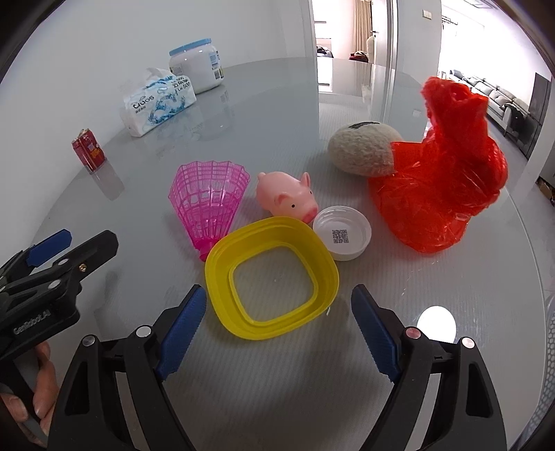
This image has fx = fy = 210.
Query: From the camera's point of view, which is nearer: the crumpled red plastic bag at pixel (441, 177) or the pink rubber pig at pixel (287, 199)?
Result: The crumpled red plastic bag is nearer.
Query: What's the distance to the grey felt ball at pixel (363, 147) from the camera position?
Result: The camera is 14.1cm from the grey felt ball at pixel (363, 147).
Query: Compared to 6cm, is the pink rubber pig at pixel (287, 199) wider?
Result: no
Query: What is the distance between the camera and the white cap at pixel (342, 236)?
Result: It's roughly 14.5cm from the lens.
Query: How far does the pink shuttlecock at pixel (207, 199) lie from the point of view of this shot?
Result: Maybe 14.1cm.
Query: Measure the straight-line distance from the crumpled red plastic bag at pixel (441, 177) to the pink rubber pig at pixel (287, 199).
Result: Just about 9.5cm.
